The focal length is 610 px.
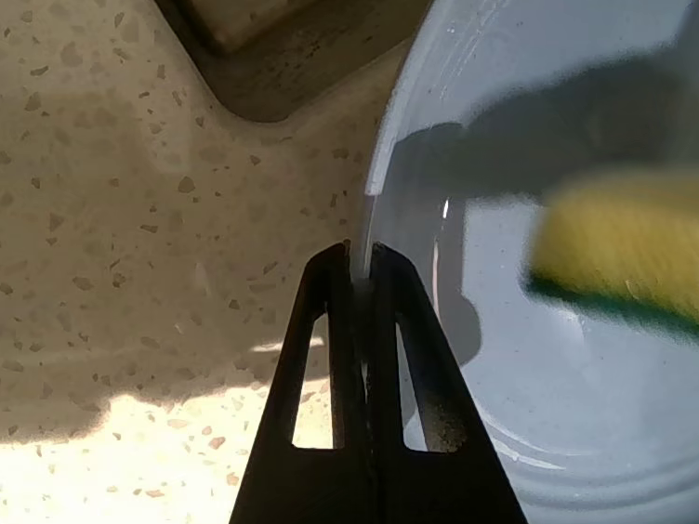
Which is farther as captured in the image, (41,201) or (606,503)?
(606,503)

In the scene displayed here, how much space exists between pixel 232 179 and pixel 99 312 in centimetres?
4.5

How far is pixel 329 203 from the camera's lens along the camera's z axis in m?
0.148

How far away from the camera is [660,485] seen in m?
0.185

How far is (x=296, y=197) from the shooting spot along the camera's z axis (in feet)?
0.476

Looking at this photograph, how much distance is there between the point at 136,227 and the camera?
5.35 inches

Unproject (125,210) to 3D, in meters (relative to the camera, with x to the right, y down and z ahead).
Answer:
(-0.051, -0.012, 0.134)

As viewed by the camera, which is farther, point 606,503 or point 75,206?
point 606,503

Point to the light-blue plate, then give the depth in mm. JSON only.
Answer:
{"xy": [625, 434], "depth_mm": 177}

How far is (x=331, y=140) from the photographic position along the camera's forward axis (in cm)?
14.4

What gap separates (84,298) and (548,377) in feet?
0.397

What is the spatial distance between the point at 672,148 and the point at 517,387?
0.073m

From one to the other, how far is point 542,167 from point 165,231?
0.303 feet

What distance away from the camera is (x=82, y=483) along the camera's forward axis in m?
0.151

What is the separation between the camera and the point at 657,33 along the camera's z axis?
0.152 meters

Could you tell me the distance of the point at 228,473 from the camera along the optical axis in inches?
6.35

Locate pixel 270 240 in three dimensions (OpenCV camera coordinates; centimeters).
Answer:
(-1.9, -0.5, 14.6)
